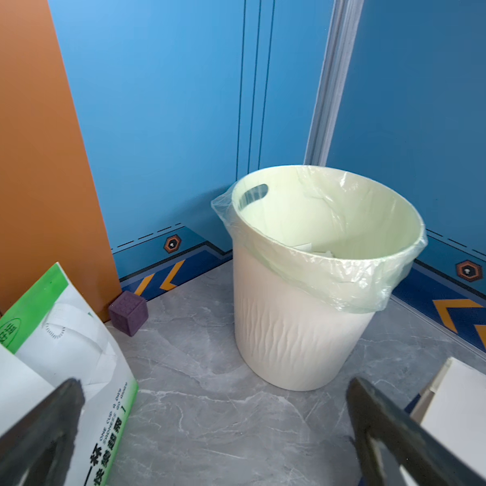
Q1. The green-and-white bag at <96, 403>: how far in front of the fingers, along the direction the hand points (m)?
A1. The green-and-white bag at <96, 403> is 0.169 m ahead.

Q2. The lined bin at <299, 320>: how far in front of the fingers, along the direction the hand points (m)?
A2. The lined bin at <299, 320> is 0.222 m ahead.

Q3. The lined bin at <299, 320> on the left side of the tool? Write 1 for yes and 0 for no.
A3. 0

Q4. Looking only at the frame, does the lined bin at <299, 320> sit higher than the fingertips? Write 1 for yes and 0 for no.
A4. 1.

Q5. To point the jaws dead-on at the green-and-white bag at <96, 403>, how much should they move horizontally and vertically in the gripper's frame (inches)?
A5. The gripper should go 6.3 in to the left and 10.2 in down.

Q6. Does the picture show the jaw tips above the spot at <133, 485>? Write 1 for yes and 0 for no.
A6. 1.

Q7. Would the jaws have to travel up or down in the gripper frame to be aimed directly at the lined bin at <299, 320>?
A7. To aim directly at the lined bin at <299, 320>, the end effector must shift, in its own frame, down.

